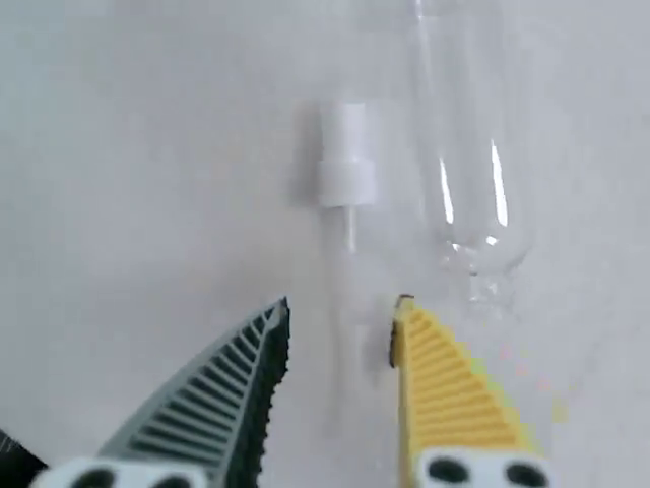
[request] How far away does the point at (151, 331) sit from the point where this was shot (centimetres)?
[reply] Maybe 20.2 cm.
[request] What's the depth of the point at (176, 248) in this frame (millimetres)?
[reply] 198 mm.
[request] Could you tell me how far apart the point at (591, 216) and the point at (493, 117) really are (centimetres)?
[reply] The distance is about 5.1 cm.
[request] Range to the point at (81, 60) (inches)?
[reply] About 7.6 in.
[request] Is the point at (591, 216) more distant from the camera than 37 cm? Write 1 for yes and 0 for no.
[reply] 0
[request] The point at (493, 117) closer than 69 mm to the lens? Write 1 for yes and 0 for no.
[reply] 0
